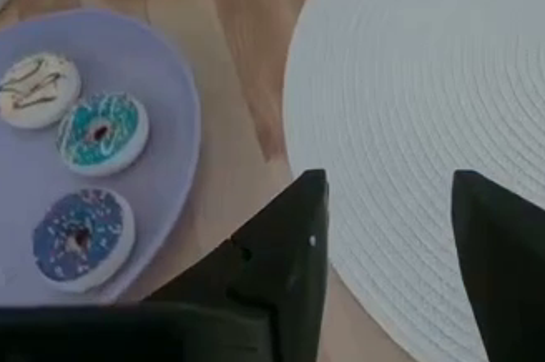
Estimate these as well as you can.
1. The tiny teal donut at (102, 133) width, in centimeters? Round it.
about 5 centimeters
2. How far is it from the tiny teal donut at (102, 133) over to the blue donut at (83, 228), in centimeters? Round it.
about 5 centimeters
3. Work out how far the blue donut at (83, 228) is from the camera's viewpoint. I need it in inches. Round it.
about 10 inches
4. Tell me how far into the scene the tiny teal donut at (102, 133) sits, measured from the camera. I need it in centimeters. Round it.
about 29 centimeters
